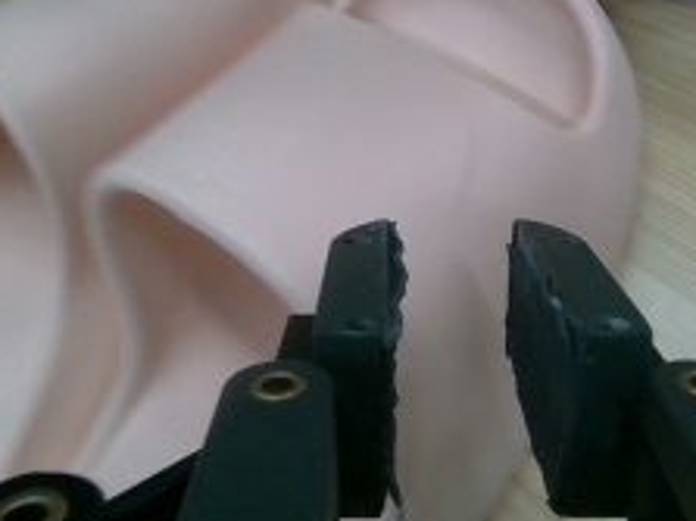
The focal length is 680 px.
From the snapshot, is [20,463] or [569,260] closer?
[569,260]

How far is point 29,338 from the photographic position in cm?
21.3

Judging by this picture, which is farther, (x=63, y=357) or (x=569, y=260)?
(x=63, y=357)

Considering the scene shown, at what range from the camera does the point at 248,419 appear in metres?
0.066

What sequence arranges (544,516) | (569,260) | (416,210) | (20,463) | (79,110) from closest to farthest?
(569,260) < (416,210) < (544,516) < (79,110) < (20,463)

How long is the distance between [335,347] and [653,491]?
0.037 m

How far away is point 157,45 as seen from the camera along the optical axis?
0.626ft

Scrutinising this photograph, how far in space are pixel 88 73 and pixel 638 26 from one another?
162 millimetres

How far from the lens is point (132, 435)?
0.191m

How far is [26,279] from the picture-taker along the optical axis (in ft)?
0.723

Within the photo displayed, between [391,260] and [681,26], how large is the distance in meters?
0.161

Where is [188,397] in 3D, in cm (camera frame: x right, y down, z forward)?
(-4.3, 3.7, 18.9)

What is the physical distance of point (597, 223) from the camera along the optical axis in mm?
163

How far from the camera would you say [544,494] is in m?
0.160

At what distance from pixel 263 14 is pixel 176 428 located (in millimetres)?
125

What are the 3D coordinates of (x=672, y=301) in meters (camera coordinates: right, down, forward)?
(0.083, 0.010, 0.168)

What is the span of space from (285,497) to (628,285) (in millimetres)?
140

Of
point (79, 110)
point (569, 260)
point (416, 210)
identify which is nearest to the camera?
point (569, 260)

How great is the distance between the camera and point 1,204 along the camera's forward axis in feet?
0.745

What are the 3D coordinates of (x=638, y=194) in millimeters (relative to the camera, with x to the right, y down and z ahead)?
(81, -18, 182)

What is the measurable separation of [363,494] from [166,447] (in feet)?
0.395

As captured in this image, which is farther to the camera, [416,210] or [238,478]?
[416,210]

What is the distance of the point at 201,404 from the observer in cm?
18.7
